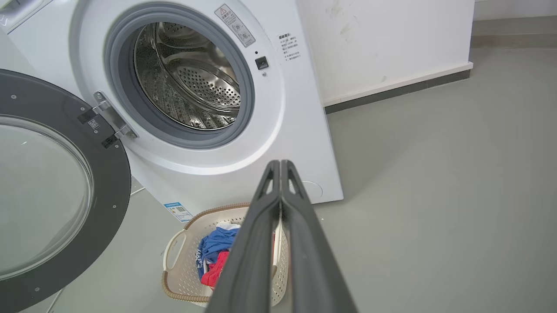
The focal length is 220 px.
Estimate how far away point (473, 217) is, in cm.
52.1
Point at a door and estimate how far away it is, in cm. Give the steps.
Position in the image: (56, 182)
Edge pixels: (65, 91), (65, 285)
Size in pixels = 285 - 91 = 194 px
Actual size: about 42.4 cm
Distance = focal length * actual size / size in pixels = 220 * 42.4 / 194 = 48.1 cm
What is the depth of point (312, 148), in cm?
54.0
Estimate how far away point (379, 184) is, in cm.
69.4
